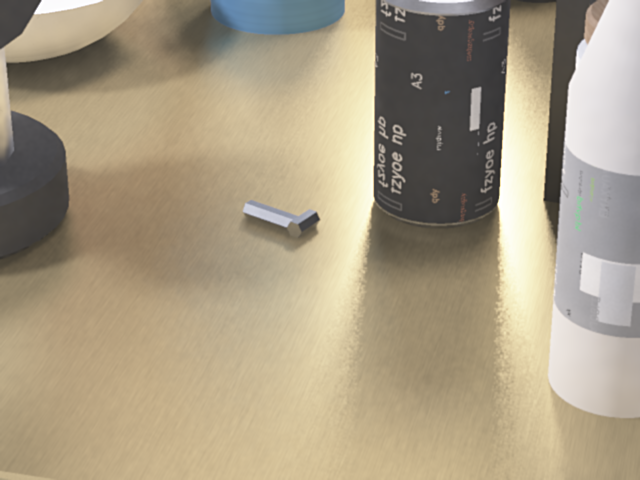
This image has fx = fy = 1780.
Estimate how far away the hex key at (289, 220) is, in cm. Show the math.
Physical size ≈ 3.9 cm
Edges: (244, 214), (316, 225)
Size in the image = √((316 - 244)² + (225 - 214)²) = 73 px
Distance from the camera = focal length · physical size / size in the image = 1780 · 3.9 / 73 = 95.1 cm
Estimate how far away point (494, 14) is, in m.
0.85
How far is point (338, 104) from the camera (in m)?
1.03
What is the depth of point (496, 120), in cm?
88.4
